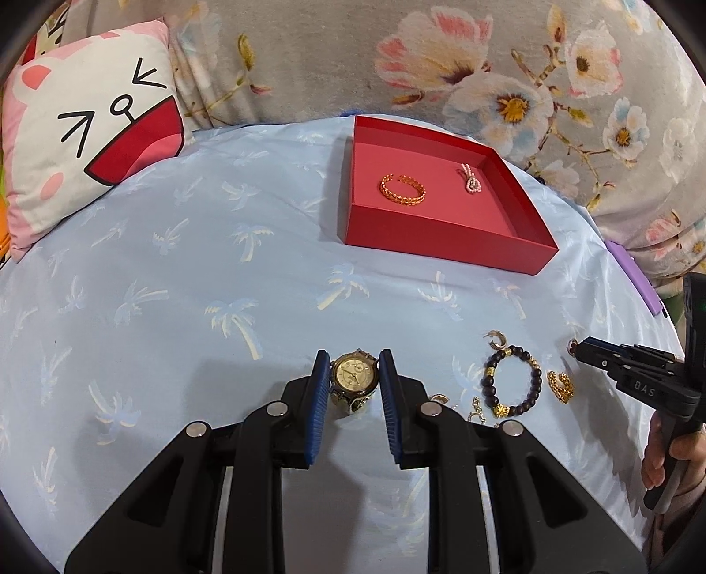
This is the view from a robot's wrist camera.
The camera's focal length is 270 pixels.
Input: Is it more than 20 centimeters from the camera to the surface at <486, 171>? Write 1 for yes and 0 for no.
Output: 1
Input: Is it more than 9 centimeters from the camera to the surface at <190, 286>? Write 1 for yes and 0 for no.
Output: 1
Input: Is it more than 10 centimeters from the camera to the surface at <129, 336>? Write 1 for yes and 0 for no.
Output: 1
